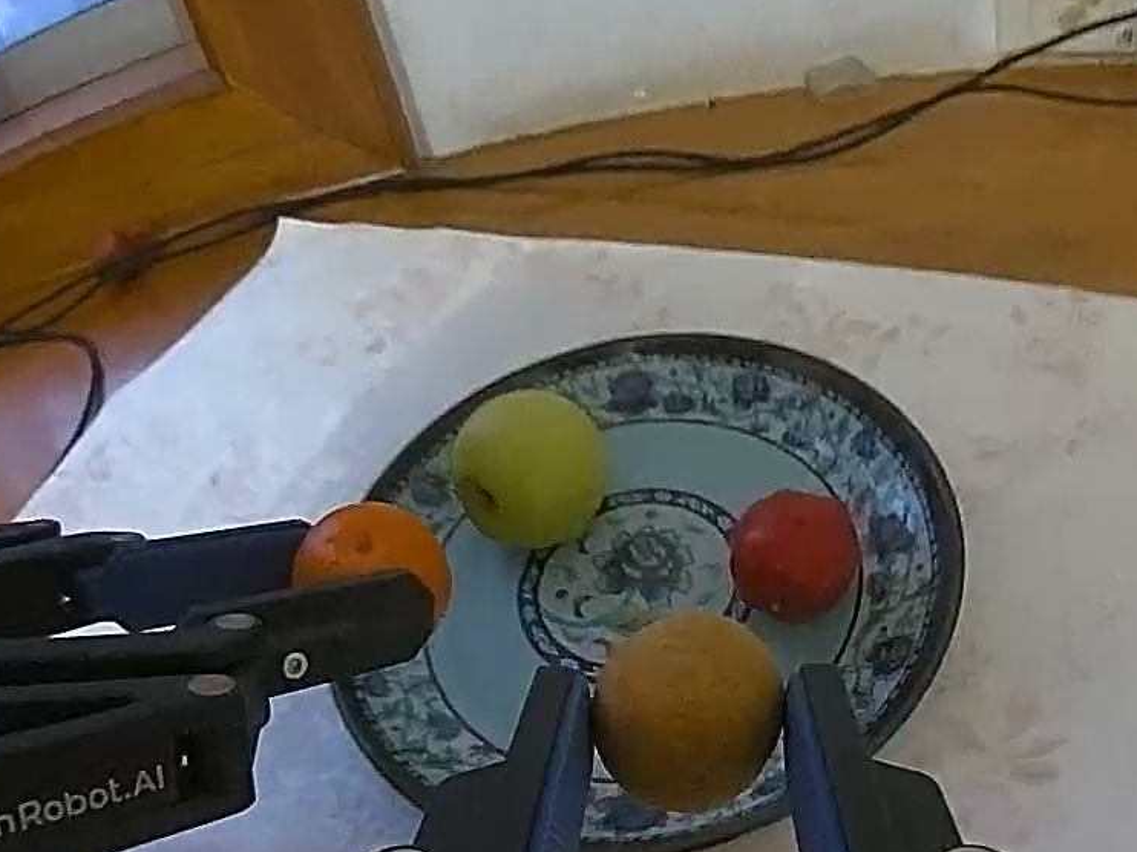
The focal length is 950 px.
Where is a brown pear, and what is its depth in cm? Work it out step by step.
Position in the image: (688, 707)
Edges: (648, 625), (729, 799)
Span in the image = √((729 - 648)² + (799 - 625)²) = 192 px
Real span ≈ 2.5 cm
Distance = focal length · real span / span in the image = 950 · 2.5 / 192 = 12.4 cm
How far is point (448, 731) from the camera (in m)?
0.23
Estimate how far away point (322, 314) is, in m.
0.39
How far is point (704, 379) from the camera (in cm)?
30.6
